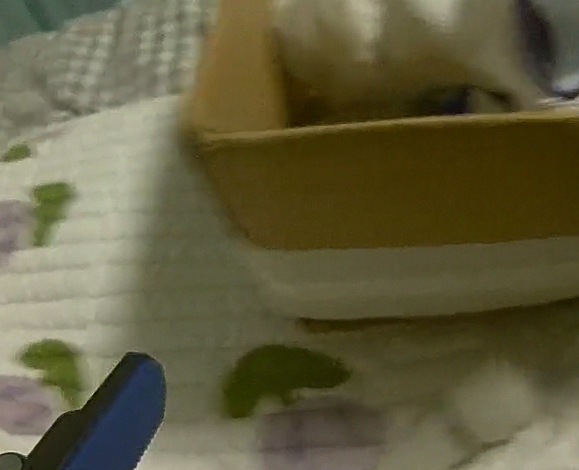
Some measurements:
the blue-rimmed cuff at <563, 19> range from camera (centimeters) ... 13.1
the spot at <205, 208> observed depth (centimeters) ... 24.9
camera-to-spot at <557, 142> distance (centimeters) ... 9.5
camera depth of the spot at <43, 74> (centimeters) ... 39.3
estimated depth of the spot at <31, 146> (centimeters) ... 30.4
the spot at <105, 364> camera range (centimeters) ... 21.4
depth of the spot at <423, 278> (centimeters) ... 14.2
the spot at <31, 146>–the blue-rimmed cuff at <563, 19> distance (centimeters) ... 30.9
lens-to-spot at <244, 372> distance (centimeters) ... 19.9
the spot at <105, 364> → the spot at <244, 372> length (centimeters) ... 6.6
